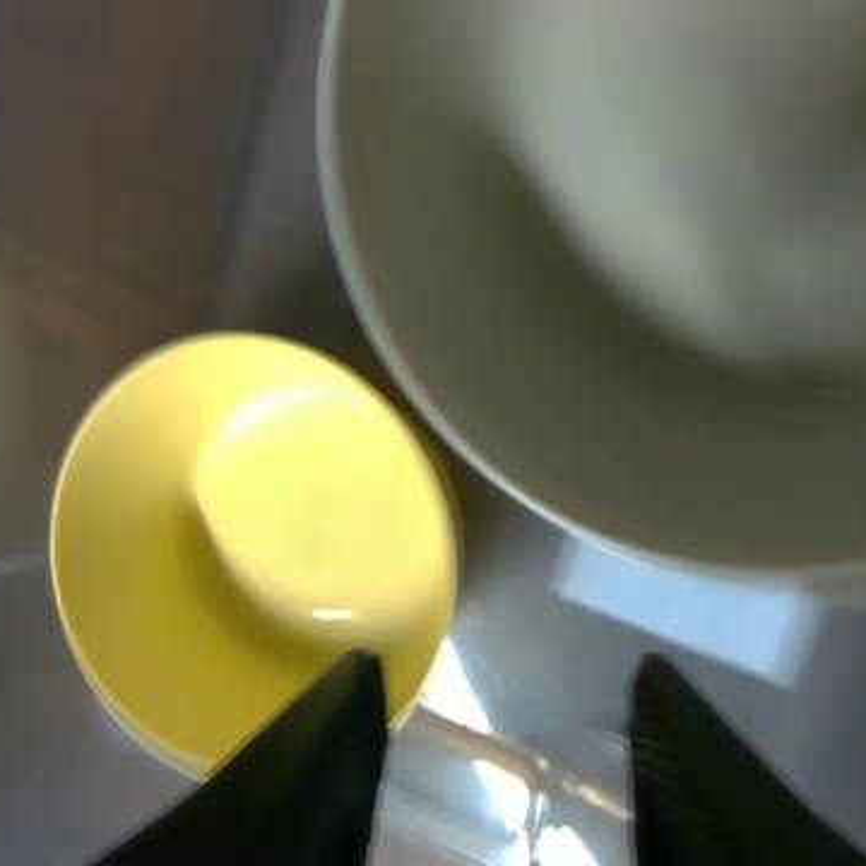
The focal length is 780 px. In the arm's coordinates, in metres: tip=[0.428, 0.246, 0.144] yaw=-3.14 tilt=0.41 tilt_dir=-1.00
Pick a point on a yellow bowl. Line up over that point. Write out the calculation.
Yellow bowl: at (241, 441)
Going straight down, the gripper lands at: (612, 502)
Gap right in the picture ≈ -0.119 m
Gap up in the picture ≈ 0.016 m
Picture right, in the arm's axes = (cos(yaw), sin(yaw)) = (cos(-3.14), sin(-3.14)) = (-1.000, -0.002)
Picture up, in the arm's axes = (-sin(yaw), cos(yaw)) = (0.002, -1.000)
Move = gap right * picture right + gap up * picture up = -0.119 * (-1.000, -0.002) + 0.016 * (0.002, -1.000) = (0.119, -0.016) m
Target = tip + move = (0.428, 0.246) + (0.119, -0.016) = (0.547, 0.230) m
Distance to move = sqrt(0.119^2 + (-0.016)^2) = 0.120 m
Lined up before moving (within 0.02 m)? 0.120 >= 0.02, so no
